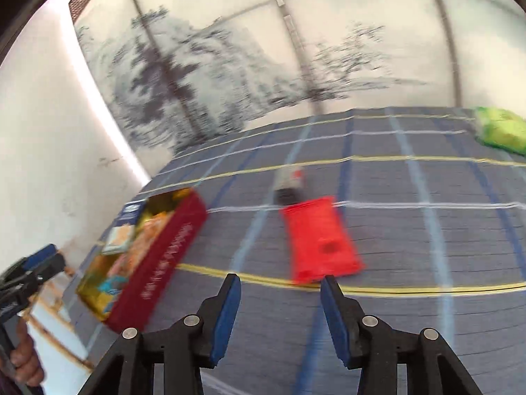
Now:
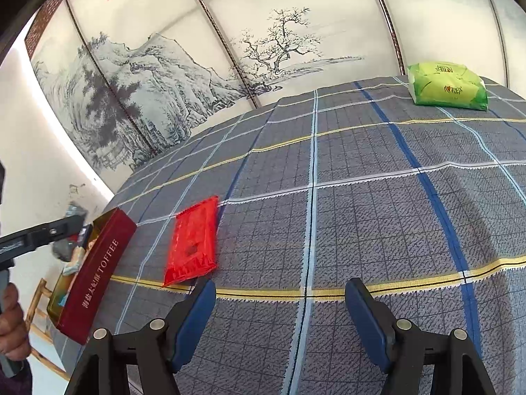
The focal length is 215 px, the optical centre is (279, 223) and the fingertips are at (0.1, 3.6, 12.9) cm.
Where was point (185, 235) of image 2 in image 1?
[310, 232]
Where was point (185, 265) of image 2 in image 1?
[324, 263]
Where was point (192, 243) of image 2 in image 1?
[325, 241]
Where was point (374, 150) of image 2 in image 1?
[463, 181]
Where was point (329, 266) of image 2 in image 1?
[459, 270]
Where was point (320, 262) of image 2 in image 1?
[452, 268]
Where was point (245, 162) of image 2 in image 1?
[346, 168]
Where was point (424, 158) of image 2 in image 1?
[500, 196]
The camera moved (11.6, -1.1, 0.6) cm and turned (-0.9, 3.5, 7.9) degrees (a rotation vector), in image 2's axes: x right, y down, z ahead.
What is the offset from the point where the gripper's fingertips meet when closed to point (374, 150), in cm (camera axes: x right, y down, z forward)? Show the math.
Match in image 1: (463, 181)
Lens distortion: too large to triangulate
Depth by eye: about 20.7 cm
Right of the camera: about 10.3 cm
Down from the camera: about -7.9 cm
Offset = (right, down, depth) - fingertips = (10.3, -7.9, 20.7) - (0.1, 3.6, 12.9) = (10.2, -11.5, 7.8) cm
Would closing now pinch that exact spot? no
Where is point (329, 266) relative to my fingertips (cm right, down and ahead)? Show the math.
Match in image 1: (459, 270)
Lens distortion: too large to triangulate
Depth by eye: about 14.0 cm
Right of the camera: about 3.4 cm
Down from the camera: about 2.9 cm
Offset = (right, down, depth) - fingertips = (3.4, 2.9, 14.0) - (0.1, 3.6, 12.9) = (3.3, -0.7, 1.1) cm
Would closing now pinch that exact spot? maybe
